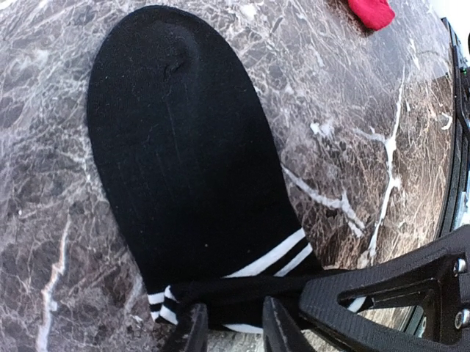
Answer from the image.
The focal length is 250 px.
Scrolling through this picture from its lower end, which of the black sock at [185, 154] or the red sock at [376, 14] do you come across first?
the black sock

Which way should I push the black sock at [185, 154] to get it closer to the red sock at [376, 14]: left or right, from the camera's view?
right

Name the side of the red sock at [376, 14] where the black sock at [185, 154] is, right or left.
left

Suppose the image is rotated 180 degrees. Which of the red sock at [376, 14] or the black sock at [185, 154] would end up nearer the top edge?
the black sock

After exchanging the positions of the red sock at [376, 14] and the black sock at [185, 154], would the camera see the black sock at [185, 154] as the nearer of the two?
no

